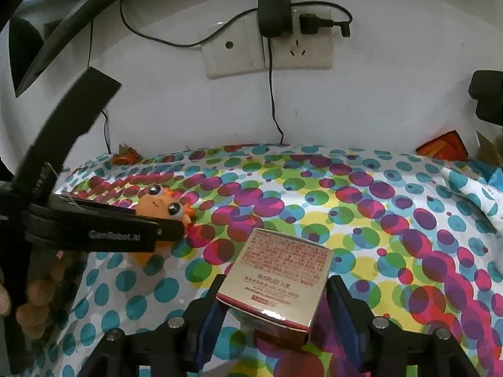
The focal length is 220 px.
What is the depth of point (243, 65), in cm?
23.6
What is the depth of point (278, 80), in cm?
25.0
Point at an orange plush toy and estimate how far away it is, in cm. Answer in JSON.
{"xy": [157, 203], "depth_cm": 17.7}
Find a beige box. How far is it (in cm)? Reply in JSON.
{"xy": [274, 285], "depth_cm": 9.4}
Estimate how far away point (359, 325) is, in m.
0.073
